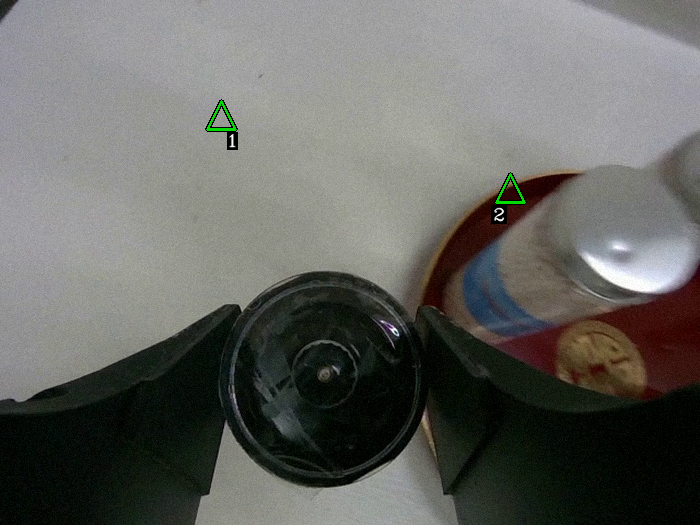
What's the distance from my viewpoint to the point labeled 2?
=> 0.320 m
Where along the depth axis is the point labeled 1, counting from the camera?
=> 0.335 m
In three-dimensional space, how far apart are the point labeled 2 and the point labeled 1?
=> 0.231 m
